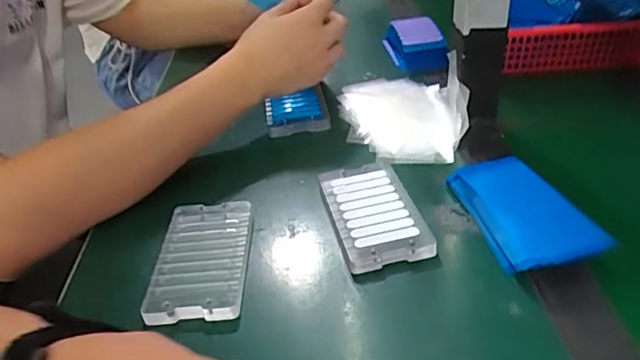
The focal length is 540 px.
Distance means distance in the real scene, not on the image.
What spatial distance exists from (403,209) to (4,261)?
331mm

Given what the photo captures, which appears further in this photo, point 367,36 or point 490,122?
point 367,36

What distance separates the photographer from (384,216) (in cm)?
43.5

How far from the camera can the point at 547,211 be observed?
40.5 centimetres

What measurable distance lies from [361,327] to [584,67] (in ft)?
1.560

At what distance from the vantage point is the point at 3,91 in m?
0.712

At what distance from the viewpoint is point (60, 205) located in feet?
1.471

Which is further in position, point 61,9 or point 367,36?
point 367,36

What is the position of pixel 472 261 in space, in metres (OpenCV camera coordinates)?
(0.112, 0.060, 0.400)

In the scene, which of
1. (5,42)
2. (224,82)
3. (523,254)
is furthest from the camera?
(5,42)

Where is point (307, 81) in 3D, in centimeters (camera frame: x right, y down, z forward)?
(-1.4, -11.3, 62.0)

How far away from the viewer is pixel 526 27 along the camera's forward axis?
2.115ft

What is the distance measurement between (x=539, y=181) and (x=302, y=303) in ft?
0.718

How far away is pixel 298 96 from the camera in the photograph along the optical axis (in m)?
0.597

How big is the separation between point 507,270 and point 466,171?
3.96 inches

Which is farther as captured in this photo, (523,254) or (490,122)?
(490,122)

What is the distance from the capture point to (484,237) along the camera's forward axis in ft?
1.358

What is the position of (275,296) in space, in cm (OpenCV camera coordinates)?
(-3.2, 8.4, 39.1)

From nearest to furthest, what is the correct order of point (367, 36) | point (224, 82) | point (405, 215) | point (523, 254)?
point (523, 254) < point (405, 215) < point (224, 82) < point (367, 36)

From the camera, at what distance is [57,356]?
221 millimetres

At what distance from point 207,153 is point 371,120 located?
0.177 metres

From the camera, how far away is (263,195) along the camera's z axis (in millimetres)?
488

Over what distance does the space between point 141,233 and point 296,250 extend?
146mm
